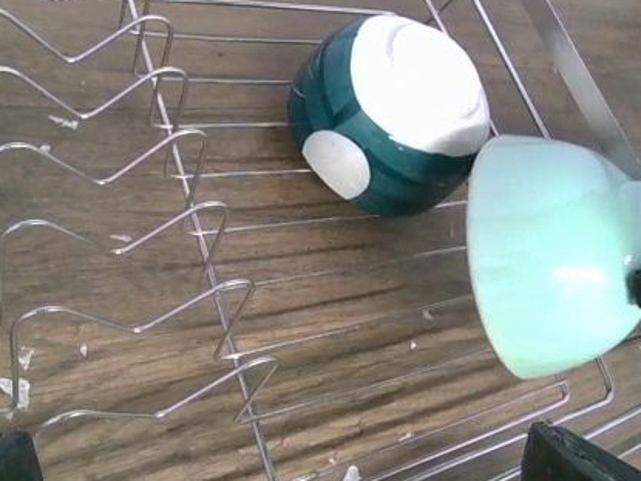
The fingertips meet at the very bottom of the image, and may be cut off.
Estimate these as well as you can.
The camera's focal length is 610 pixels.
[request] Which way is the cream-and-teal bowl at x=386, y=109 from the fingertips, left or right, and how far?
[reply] Right by 5.4 cm.
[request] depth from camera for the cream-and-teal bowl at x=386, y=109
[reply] 30.2 cm.
